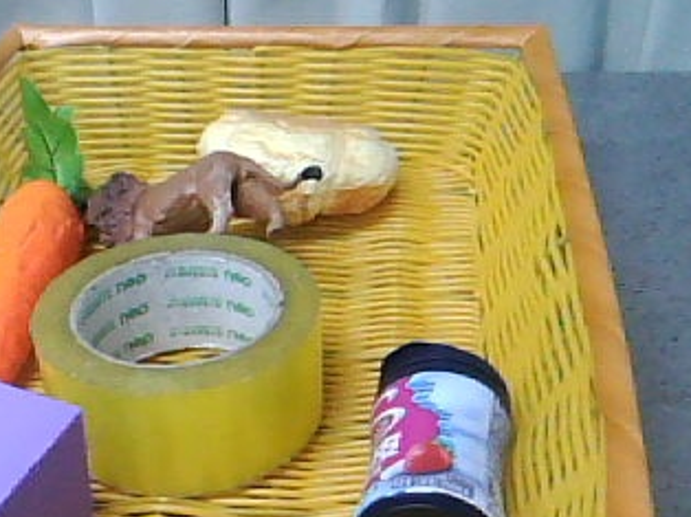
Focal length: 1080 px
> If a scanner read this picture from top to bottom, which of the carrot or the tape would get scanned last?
The tape.
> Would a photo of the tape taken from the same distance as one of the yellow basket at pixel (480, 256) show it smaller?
Yes.
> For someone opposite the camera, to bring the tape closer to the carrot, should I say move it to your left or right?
Right.
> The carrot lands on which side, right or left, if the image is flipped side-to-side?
Right.
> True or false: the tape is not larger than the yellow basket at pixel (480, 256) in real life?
True.
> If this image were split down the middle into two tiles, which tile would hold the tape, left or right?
Left.
